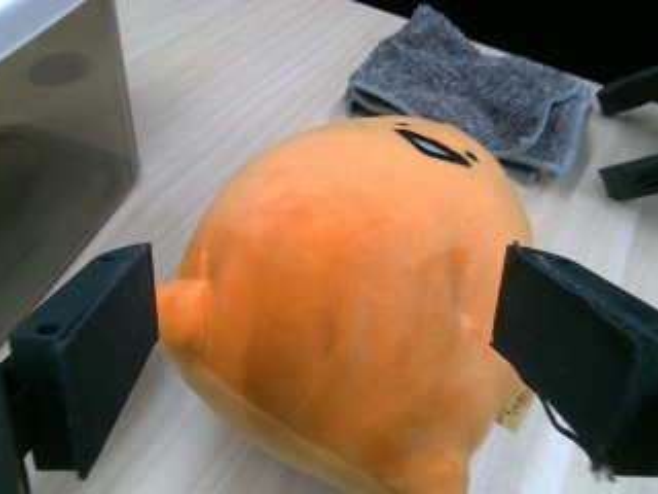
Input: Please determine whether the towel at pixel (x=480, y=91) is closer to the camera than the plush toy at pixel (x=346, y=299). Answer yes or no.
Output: No
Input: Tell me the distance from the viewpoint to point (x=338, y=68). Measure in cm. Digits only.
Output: 37
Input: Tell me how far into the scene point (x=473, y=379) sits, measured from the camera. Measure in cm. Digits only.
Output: 13
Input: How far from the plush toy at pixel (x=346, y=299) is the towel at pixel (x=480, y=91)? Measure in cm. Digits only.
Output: 26
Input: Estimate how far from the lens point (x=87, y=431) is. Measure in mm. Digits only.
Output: 68
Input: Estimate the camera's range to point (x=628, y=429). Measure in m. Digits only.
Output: 0.07
